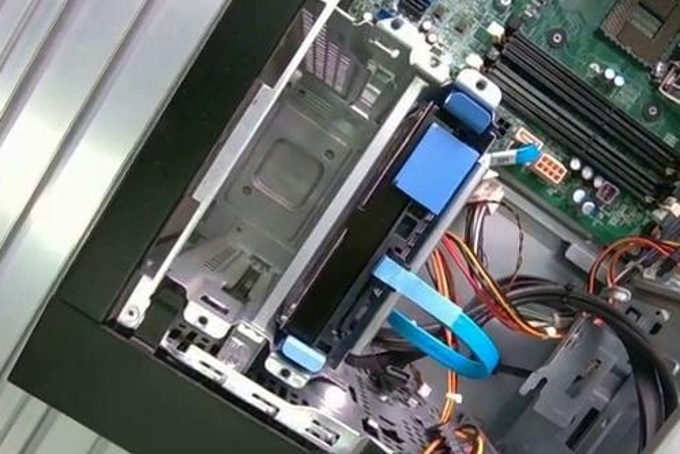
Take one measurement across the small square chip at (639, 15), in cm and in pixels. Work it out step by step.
Physical size ≈ 4.1 cm
Opposite edges: (618, 0), (673, 40)
Size in pixels = √((673 − 618)² + (40 − 0)²) = 68 px
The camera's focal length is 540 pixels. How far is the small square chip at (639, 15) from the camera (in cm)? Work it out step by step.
Distance = focal length × physical size ÷ size in pixels = 540 × 4.1 ÷ 68 = 32.6 cm
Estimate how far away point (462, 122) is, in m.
0.190
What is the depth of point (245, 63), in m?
0.168
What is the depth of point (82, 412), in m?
0.184
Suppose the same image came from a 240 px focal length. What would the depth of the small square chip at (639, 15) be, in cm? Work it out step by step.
Distance = focal length × physical size ÷ size in pixels = 240 × 4.1 ÷ 68 = 14.5 cm
